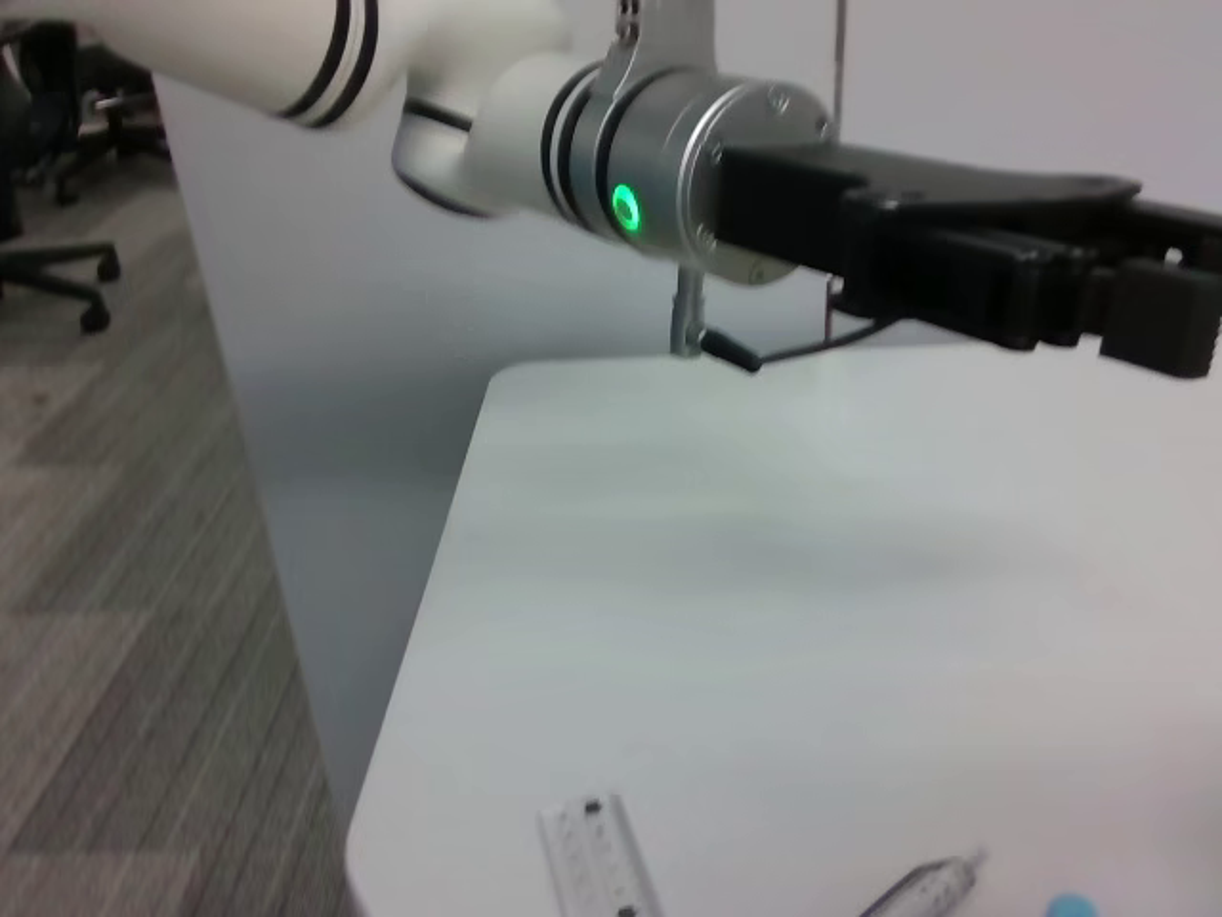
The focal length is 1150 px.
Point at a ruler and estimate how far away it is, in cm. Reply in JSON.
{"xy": [600, 874], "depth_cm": 38.0}
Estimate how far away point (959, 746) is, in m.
0.421
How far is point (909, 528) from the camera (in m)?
0.547
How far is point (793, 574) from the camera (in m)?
0.520
